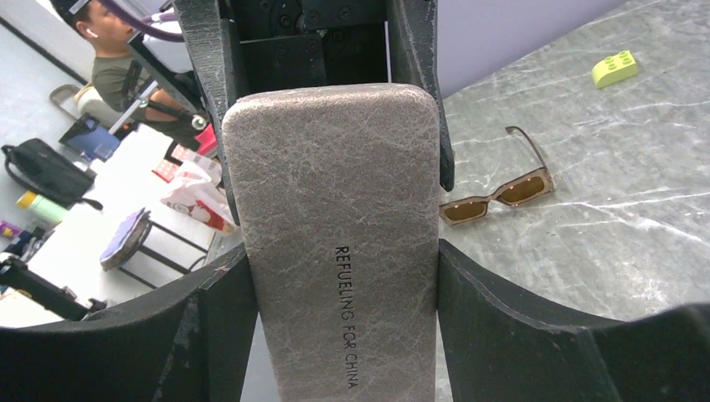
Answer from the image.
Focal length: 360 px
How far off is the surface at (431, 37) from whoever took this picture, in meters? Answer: Approximately 0.141 meters.
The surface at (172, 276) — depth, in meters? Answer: Approximately 2.235 meters.
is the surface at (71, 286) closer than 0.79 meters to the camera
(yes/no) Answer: No.
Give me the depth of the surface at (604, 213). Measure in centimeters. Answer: Approximately 39.0 centimeters.
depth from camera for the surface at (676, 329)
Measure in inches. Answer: Approximately 1.4 inches.
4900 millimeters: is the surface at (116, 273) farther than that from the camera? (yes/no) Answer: No.
